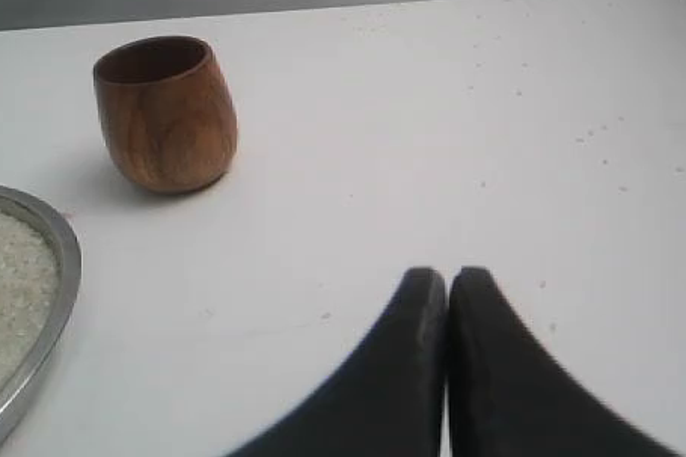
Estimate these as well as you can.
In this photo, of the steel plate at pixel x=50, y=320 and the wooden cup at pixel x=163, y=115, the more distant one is the wooden cup.
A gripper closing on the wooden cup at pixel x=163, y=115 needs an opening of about 7 centimeters.
